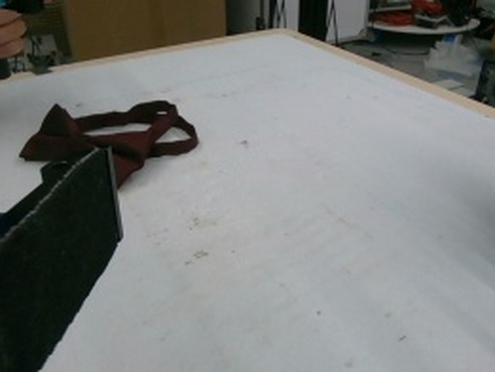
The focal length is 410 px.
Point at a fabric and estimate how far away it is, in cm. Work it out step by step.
Location: (63, 139)
Endpoints: (23, 147), (197, 141)
Apparent size = sqrt((197 - 23)**2 + (147 - 141)**2) = 174 px
Actual size ~ 15.1 cm
Depth = focal length * actual size / apparent size = 410 * 15.1 / 174 = 35.6 cm
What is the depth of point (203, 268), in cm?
25.4
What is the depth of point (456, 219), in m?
0.294
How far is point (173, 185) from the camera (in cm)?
33.0
